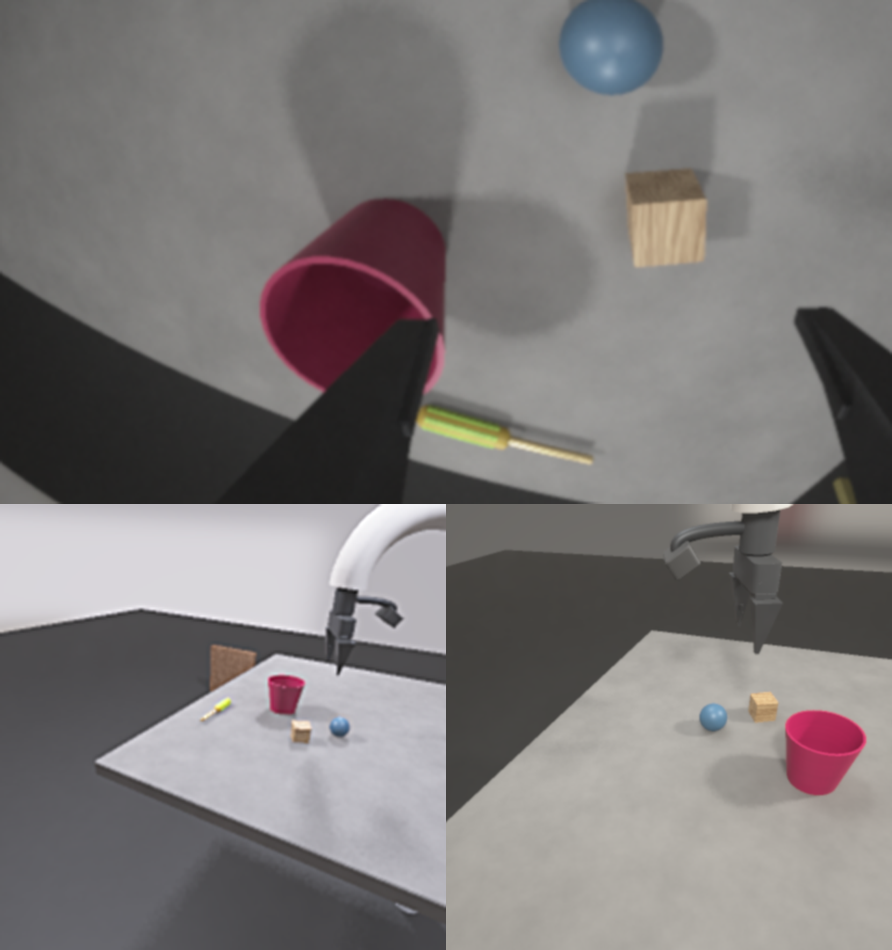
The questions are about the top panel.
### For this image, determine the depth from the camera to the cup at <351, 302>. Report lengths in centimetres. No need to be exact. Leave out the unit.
30

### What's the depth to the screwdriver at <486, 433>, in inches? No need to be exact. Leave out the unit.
14

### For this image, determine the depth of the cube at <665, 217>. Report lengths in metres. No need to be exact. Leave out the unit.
0.22

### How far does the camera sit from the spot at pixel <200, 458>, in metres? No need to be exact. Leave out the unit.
2.05

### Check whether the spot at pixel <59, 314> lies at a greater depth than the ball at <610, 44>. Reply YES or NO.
YES.

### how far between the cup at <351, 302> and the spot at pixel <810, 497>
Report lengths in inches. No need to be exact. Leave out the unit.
83

